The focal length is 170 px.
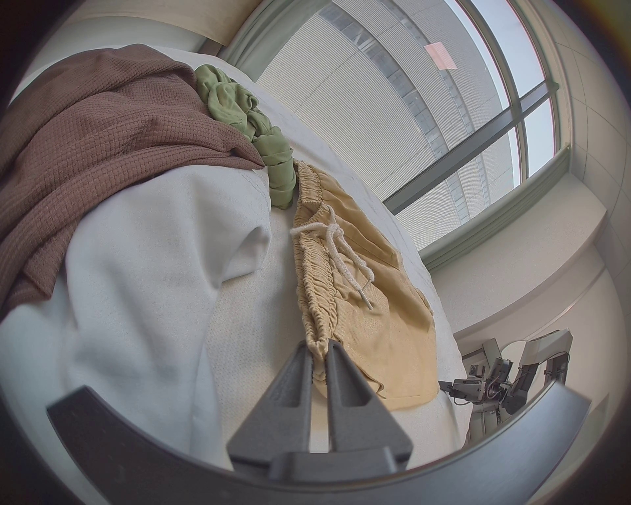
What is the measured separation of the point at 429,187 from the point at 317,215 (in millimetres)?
1415

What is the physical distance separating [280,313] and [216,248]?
7.3 cm

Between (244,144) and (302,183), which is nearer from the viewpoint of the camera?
(244,144)

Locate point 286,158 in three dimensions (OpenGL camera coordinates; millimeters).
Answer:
(-33, 105, -171)

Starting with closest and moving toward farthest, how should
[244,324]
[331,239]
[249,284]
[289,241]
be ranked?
[244,324], [249,284], [331,239], [289,241]

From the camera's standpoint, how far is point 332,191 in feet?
0.712

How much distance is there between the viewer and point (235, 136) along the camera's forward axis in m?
0.106

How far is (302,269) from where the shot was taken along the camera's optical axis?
0.416 ft

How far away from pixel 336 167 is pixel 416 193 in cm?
97.6

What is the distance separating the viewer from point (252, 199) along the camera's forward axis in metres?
0.113

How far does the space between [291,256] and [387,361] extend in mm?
169

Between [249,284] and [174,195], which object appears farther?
[249,284]

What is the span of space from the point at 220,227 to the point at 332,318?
0.084 m

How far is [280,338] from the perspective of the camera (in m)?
0.116

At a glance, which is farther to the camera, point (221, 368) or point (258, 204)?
point (258, 204)

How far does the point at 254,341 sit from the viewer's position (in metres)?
0.100

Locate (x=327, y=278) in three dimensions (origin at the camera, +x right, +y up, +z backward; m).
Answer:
(0.008, -0.019, -0.123)

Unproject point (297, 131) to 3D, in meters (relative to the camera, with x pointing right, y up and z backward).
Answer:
(-0.065, 0.423, -0.511)

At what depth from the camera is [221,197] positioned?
0.274ft

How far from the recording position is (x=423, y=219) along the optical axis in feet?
4.767

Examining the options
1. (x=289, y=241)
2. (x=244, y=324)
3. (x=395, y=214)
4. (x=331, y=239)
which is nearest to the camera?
(x=244, y=324)

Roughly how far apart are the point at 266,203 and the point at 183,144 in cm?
7.5

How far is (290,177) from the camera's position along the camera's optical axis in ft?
0.609
